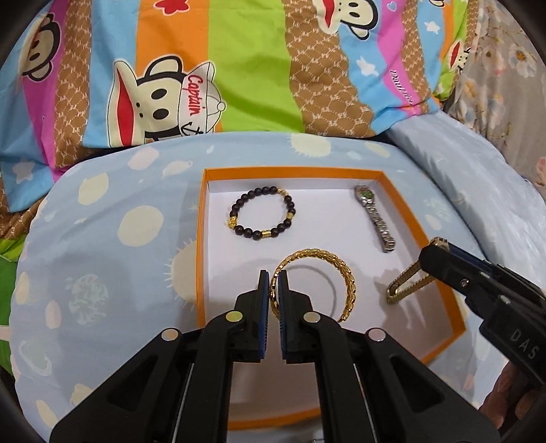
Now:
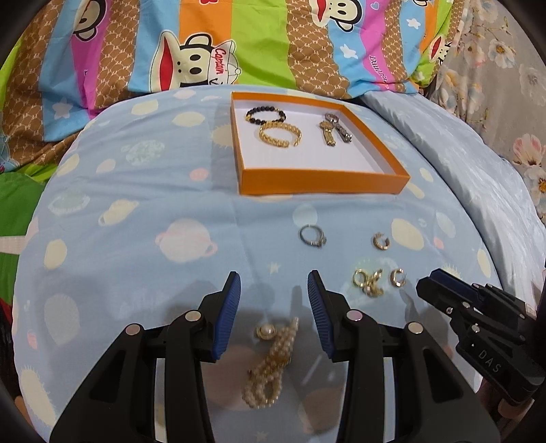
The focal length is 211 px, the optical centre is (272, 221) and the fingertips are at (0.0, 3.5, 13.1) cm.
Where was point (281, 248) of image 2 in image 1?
out of view
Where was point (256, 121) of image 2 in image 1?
[246, 231]
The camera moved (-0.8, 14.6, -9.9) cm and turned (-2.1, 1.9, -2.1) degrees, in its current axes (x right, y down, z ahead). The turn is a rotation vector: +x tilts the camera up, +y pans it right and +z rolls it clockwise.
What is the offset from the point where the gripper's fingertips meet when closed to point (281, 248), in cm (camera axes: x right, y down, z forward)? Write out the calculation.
Match in image 1: out of view, so can't triangulate
Estimated depth ≈ 16.9 cm
Right of the camera = (x - centre x) · depth / focal length = (281 - 272) · 16.9 / 211 = 0.7 cm
Down from the camera = (y - centre y) · depth / focal length = (248 - 221) · 16.9 / 211 = 2.2 cm
From the fingertips = (right, down, depth) - fingertips = (0.7, 2.2, 16.9) - (0.0, 3.5, 13.1) = (0.7, -1.3, 3.8) cm
Between the fingers? no
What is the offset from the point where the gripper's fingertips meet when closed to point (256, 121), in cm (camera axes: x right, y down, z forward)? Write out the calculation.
Match in image 1: (246, 231)
Lens distortion: too large to triangulate
Estimated depth ≈ 27.7 cm
Right of the camera ≈ -2.3 cm
Down from the camera ≈ -14.4 cm
From the fingertips = (right, down, depth) - fingertips = (-2.3, -14.4, 27.7) - (0.0, 3.5, 13.1) = (-2.3, -17.9, 14.6) cm
Between the fingers? no
